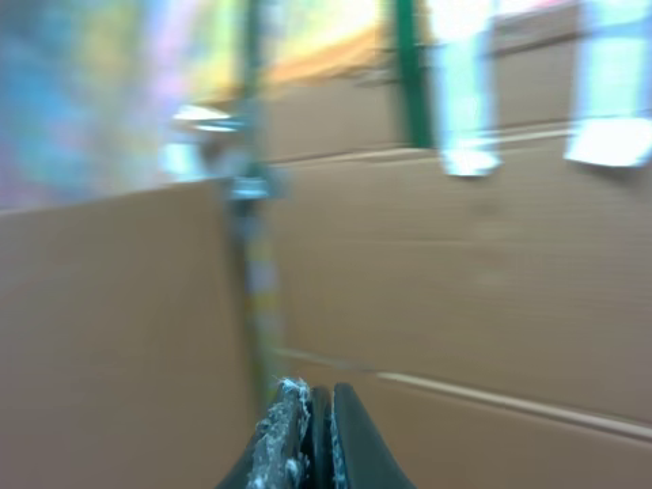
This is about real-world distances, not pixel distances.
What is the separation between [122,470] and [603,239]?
2.013ft

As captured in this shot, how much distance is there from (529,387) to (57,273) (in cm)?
54.3

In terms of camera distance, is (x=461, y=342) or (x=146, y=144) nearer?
(x=461, y=342)

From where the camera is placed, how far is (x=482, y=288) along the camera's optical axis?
501 mm

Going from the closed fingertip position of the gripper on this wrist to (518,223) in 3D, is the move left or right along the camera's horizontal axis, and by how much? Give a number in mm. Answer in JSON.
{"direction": "right", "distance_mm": 201}

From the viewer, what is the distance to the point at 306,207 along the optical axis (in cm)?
61.9

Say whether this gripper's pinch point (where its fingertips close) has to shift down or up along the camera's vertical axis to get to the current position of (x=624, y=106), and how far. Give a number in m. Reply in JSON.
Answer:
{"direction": "up", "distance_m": 0.155}

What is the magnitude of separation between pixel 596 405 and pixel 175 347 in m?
0.515

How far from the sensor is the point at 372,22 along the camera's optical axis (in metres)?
0.497

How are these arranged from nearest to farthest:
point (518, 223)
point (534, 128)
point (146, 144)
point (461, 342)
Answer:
1. point (534, 128)
2. point (518, 223)
3. point (461, 342)
4. point (146, 144)

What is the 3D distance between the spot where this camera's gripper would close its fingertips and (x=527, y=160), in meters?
0.415

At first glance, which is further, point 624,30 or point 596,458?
point 596,458

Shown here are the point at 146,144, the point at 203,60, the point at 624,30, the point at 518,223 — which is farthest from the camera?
the point at 146,144

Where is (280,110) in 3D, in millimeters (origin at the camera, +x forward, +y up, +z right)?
(600, 182, -62)

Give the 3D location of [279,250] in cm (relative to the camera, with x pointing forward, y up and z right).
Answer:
(67.2, -0.9, -7.1)

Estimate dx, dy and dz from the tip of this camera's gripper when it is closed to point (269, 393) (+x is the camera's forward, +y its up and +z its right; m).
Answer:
(0.657, -0.219, -0.096)

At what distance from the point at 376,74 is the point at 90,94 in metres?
0.737

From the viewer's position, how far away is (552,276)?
1.488 feet

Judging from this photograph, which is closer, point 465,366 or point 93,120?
point 465,366

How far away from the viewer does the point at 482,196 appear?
47.3cm

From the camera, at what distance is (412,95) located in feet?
1.602

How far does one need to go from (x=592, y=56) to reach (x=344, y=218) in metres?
0.321

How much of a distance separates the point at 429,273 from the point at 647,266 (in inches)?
8.53

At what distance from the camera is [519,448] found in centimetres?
52.7

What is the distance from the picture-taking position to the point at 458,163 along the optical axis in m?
0.477

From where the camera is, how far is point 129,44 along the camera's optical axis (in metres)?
0.835

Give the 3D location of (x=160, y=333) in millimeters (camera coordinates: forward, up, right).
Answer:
(588, -119, -220)
